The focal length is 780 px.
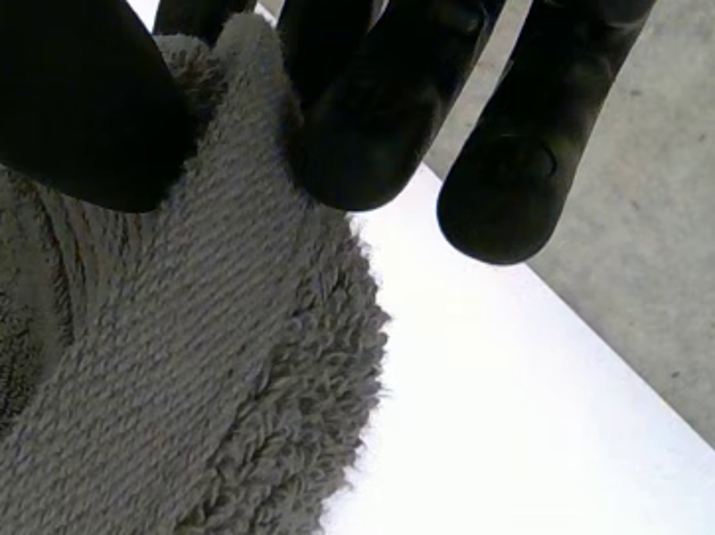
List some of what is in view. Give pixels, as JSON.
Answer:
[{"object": "towel", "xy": [22, 449]}]

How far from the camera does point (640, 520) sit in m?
0.482

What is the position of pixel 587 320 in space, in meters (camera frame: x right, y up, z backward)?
(0.168, -0.039, -0.604)

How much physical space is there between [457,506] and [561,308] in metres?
0.230

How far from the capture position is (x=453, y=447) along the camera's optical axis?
1.436ft

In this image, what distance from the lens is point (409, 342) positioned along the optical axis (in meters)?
0.473

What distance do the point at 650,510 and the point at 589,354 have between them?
0.119 metres

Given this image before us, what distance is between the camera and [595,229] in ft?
1.939

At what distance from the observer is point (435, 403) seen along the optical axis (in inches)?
17.81

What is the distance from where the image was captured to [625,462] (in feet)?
1.674

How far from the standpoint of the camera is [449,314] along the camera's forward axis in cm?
51.2

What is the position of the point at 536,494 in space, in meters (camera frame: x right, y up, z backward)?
(0.097, -0.126, -0.447)

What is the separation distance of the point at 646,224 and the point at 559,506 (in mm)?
224

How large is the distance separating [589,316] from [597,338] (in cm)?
1.7

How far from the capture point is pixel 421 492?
40.4cm
